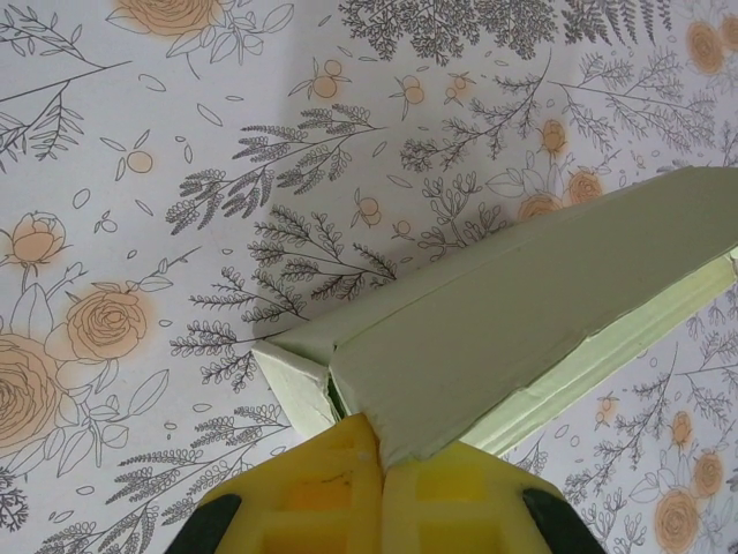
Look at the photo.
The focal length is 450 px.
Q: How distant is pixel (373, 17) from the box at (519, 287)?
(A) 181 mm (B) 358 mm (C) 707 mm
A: A
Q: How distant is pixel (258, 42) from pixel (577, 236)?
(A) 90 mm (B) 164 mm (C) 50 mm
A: B
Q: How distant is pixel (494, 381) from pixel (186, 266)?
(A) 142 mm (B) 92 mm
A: A
